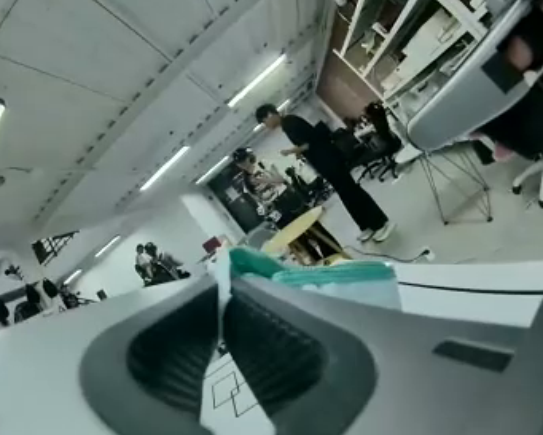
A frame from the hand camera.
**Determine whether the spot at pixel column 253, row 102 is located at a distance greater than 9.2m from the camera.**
nope

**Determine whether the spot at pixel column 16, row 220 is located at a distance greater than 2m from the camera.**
yep

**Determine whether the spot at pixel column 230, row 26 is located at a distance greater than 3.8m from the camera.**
nope

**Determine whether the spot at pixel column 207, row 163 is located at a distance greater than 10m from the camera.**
nope

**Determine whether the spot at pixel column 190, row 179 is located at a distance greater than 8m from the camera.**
nope

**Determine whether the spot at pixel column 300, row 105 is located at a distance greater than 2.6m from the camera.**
yep

